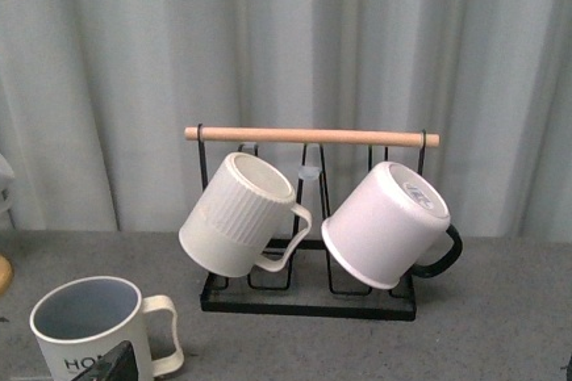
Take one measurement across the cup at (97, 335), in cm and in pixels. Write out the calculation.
Physical size ≈ 13.2 cm
Endpoints: (32, 314), (182, 364)
Apparent size = √((182 - 32)² + (364 - 314)²) = 158 px
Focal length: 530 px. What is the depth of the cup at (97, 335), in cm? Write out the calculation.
Distance from the camera = focal length · physical size / apparent size = 530 · 13.2 / 158 = 44.3 cm
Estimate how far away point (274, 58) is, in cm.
59.5
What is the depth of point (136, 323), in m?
0.40
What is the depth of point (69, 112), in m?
0.61
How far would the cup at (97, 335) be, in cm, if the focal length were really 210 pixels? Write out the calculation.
Distance from the camera = focal length · physical size / apparent size = 210 · 13.2 / 158 = 17.5 cm
